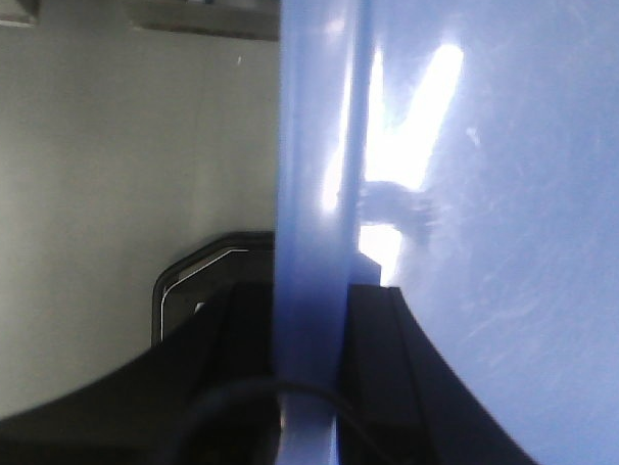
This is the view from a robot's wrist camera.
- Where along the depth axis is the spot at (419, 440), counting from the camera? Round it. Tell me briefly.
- Close to 0.07 m.
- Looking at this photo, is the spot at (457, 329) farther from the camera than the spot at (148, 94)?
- Nope
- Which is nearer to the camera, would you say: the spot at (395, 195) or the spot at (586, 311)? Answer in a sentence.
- Pretty sure it's the spot at (395, 195).
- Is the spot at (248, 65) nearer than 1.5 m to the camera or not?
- Yep
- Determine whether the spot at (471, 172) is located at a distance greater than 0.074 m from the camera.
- Yep
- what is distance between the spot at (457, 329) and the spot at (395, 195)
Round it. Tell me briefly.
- Roughly 0.05 m.
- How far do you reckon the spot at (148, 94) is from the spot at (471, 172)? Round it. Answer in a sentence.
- It comes to 0.97 m.
